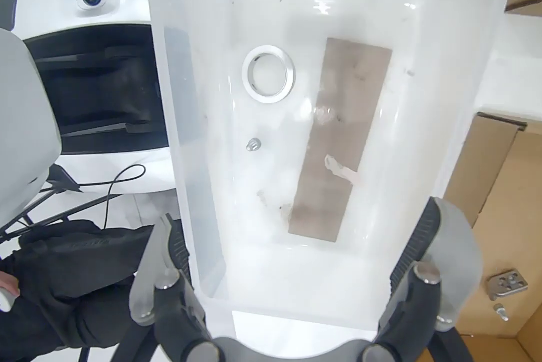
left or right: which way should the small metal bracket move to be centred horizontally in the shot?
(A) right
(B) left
B
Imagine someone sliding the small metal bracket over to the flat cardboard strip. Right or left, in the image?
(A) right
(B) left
B
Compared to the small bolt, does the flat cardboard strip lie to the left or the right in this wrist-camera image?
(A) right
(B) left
A
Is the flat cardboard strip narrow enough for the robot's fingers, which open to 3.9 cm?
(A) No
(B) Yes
A
